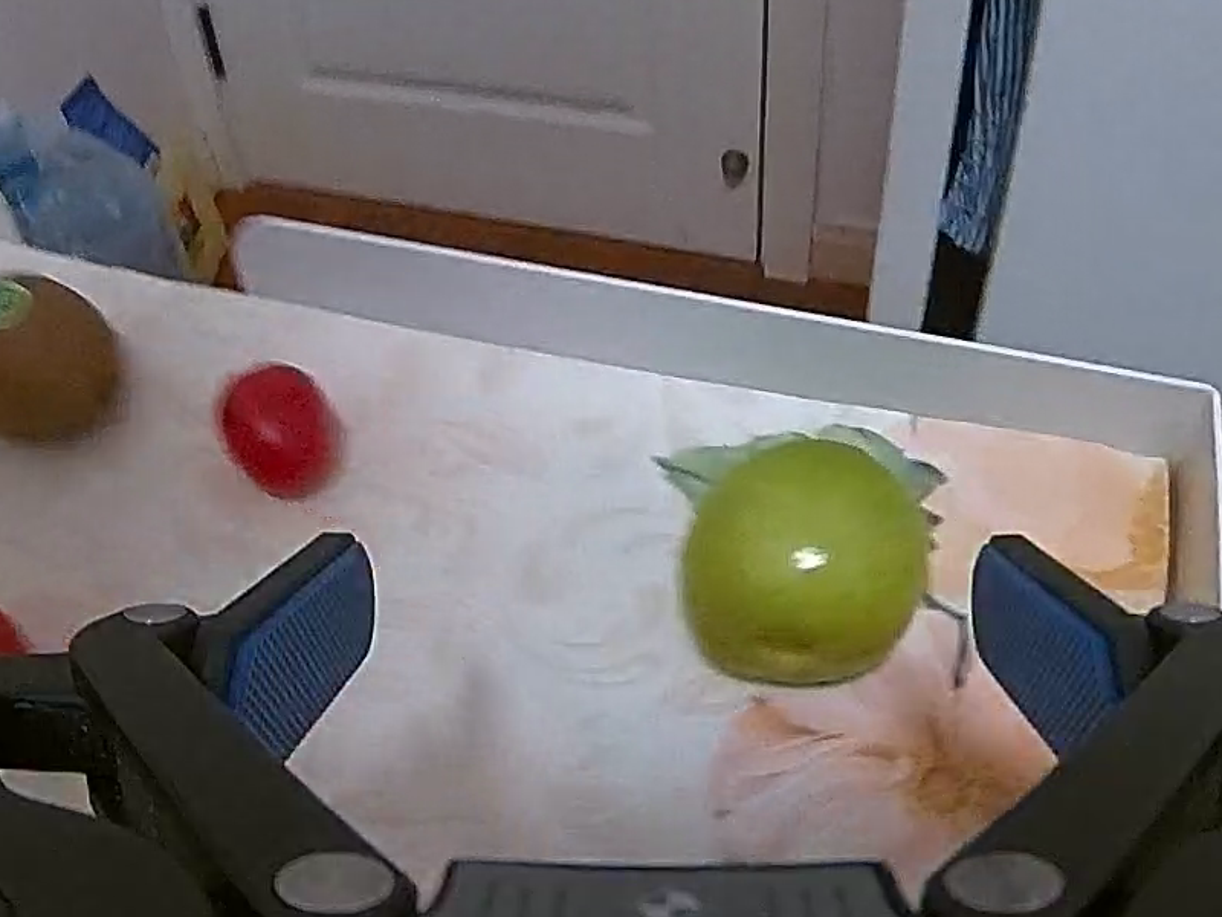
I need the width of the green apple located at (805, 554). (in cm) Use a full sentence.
To fit around the green apple located at (805, 554), the fingers should spread 4.8 centimetres.
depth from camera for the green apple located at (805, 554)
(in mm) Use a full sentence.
From the lens, the green apple located at (805, 554) is about 211 millimetres away.
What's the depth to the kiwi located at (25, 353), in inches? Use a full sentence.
The distance from the camera to the kiwi located at (25, 353) is 10.8 inches.
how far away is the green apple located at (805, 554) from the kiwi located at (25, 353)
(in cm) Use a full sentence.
From the kiwi located at (25, 353) to the green apple located at (805, 554) it is 21.1 centimetres.
